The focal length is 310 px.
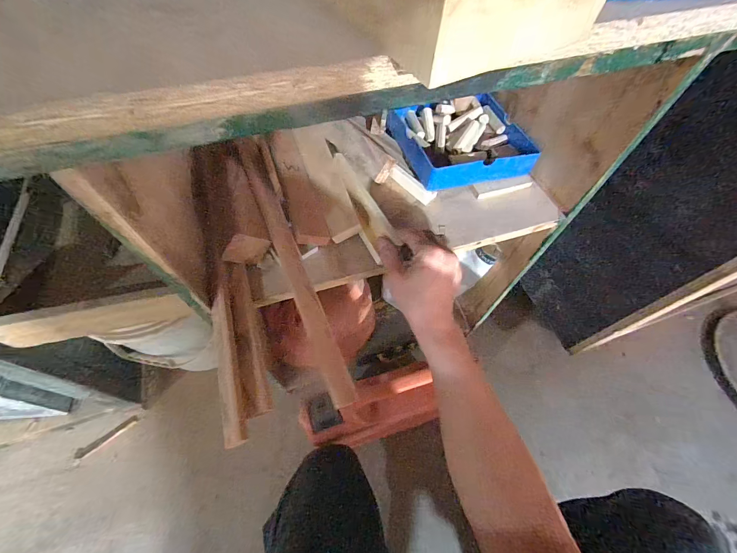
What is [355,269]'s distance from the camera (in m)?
0.422

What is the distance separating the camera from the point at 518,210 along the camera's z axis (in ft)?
1.566

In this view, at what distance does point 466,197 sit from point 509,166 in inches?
3.00

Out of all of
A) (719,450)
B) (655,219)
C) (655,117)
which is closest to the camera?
(655,117)

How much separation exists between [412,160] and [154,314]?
507 millimetres

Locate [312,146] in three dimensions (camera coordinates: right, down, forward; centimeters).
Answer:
(-8.8, -20.5, 49.4)

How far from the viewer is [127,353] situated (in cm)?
68.6

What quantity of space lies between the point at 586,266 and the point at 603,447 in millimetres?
476

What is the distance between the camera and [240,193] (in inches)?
16.27

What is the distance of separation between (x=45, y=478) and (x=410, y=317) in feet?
3.243

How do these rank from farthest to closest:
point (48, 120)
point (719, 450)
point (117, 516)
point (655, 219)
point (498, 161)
point (719, 450) → point (117, 516) → point (655, 219) → point (498, 161) → point (48, 120)

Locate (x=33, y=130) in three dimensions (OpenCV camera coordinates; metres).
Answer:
(-0.167, -0.073, 0.157)

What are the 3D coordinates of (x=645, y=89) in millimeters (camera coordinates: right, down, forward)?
(305, -205, 346)

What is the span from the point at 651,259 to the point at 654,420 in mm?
573

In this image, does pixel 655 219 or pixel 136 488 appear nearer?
pixel 655 219

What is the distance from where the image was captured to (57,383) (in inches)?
23.36

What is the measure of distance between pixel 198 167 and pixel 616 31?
409 millimetres

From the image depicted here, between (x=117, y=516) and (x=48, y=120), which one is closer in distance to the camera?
(x=48, y=120)

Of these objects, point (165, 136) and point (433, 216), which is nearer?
point (165, 136)

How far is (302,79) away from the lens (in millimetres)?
173

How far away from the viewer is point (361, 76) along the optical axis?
0.597ft

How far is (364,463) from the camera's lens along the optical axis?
75.8 centimetres

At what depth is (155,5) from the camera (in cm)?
20.1
